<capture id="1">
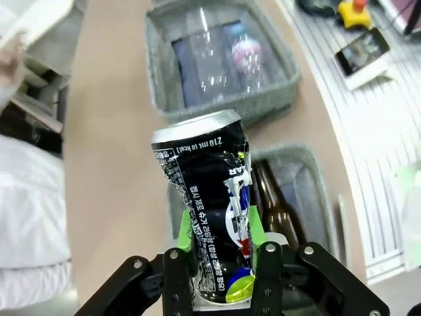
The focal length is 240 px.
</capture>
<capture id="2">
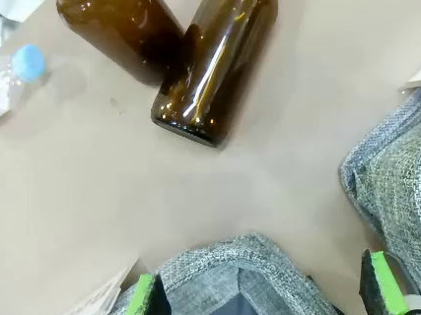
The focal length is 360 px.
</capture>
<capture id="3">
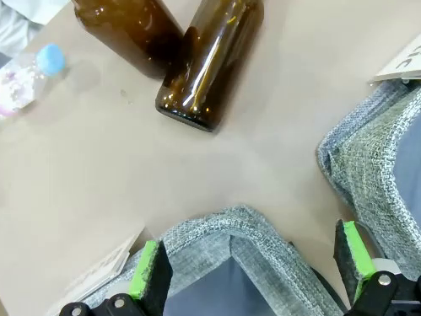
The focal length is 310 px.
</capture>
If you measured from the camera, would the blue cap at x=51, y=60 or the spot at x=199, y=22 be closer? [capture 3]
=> the spot at x=199, y=22
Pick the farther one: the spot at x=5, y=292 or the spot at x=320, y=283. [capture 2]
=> the spot at x=5, y=292
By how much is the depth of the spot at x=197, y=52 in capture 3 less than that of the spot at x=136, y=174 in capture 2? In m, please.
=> 0.055 meters
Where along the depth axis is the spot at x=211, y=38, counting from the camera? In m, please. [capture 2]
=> 0.226 meters
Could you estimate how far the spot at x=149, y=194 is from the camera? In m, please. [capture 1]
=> 0.439 meters
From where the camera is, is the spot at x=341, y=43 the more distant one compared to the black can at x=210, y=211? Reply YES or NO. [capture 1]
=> YES
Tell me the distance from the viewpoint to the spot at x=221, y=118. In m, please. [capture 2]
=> 0.231 meters
